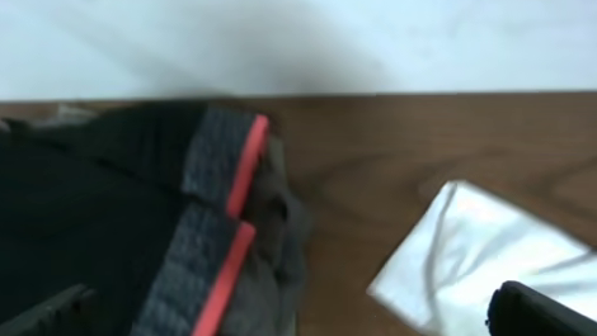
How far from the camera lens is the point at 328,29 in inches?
13.05

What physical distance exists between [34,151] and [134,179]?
86mm

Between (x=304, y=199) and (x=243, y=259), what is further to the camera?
(x=304, y=199)

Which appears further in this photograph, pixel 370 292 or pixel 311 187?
pixel 311 187

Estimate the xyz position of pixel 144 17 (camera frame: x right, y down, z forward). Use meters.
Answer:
(-0.122, -0.119, 0.322)

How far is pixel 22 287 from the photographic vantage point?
9.57 inches

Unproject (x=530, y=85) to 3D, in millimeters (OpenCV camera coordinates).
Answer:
(222, -79, 391)

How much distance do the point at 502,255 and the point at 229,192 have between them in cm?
22.3

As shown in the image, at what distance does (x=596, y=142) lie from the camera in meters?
0.37

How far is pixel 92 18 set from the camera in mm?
324

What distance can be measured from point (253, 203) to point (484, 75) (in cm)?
24.8

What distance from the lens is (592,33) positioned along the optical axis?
33.0cm

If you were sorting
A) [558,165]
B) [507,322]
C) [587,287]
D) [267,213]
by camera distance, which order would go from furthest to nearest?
[558,165] → [587,287] → [267,213] → [507,322]

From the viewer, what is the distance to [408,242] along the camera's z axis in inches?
13.34

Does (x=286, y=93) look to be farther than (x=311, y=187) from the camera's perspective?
Yes

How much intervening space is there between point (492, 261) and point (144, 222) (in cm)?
26.3

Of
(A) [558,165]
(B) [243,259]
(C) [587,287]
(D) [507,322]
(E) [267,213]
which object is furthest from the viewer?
(A) [558,165]

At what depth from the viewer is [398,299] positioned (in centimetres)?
31.9

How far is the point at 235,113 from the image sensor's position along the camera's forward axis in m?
0.30

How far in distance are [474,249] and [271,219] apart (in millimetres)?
169

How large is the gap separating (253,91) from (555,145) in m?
0.29

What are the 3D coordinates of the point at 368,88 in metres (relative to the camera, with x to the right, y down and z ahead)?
(0.068, -0.077, 0.398)

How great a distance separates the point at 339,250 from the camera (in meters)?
0.34
